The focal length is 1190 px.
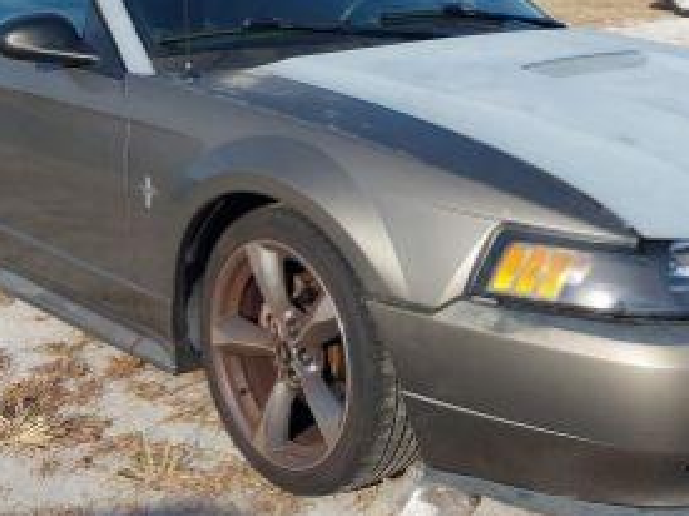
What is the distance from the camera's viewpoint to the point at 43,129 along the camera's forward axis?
339 centimetres

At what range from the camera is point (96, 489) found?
2.98 m

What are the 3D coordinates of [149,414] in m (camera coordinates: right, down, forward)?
(-0.55, 0.44, 3.38)

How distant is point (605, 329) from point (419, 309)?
1.24 feet

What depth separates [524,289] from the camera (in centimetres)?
231

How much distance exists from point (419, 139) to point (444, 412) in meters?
0.59

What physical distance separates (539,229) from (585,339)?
0.24 meters

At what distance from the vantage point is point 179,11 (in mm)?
3250

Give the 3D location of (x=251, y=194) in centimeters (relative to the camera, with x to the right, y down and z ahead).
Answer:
(-22, -15, 282)

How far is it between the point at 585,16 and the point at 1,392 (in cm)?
1071

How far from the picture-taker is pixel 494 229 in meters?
2.35

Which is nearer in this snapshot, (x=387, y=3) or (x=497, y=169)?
(x=497, y=169)

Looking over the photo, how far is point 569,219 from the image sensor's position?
2303 millimetres

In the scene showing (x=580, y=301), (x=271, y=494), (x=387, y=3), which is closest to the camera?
(x=580, y=301)

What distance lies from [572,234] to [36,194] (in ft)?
5.93

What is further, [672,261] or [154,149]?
[154,149]

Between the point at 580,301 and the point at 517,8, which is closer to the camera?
the point at 580,301

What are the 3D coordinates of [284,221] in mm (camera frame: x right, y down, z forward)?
(-135, -83, 2702)

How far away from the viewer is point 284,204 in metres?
2.70

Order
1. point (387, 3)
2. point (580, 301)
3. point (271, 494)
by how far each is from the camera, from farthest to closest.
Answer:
point (387, 3) > point (271, 494) > point (580, 301)

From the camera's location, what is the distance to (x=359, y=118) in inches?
105

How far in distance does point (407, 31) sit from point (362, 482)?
1358 mm

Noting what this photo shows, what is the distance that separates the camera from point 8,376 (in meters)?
3.67
